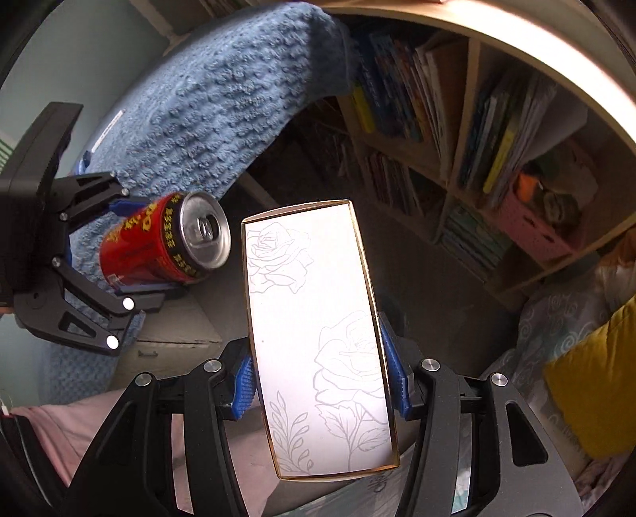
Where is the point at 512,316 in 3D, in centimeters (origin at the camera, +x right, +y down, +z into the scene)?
(66.7, 20.1, 64.1)

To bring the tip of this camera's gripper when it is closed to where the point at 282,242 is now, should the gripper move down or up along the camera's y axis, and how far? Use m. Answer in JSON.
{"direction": "up", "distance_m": 0.043}

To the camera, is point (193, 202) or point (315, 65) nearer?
point (193, 202)

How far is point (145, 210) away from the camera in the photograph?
0.13m

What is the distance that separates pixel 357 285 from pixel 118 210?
18.9 cm

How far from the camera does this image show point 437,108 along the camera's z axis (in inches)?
11.78

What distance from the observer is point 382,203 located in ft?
2.94

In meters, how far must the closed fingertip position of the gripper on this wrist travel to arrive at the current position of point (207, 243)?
0.09

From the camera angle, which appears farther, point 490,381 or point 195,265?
point 195,265

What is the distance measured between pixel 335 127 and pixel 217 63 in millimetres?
430

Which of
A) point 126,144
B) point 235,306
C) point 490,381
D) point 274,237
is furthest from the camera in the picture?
point 235,306

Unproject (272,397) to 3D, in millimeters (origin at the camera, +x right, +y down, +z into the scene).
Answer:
(-18, 50, 77)

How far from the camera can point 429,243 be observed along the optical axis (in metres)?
0.81

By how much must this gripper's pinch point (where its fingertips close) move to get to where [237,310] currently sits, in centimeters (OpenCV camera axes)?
(-34.6, 17.5, 81.1)

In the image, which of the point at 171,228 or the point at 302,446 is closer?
the point at 302,446

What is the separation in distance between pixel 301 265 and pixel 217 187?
321mm

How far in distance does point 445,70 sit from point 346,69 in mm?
153

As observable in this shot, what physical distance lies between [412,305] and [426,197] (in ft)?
1.23

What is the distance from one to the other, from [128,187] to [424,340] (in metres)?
0.85

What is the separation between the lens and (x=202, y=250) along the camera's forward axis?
13.6cm

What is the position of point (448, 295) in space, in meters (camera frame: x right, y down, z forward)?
(0.429, 0.125, 0.741)

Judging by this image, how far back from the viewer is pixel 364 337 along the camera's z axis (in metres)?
0.08

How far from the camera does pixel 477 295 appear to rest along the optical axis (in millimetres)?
707

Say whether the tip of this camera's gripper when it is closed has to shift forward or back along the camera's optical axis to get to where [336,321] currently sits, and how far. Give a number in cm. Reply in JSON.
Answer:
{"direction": "back", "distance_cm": 4.5}

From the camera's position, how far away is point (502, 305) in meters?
0.67

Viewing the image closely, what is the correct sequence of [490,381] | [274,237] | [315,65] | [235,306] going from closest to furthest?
[490,381] < [274,237] < [315,65] < [235,306]

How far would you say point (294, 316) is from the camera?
86 mm
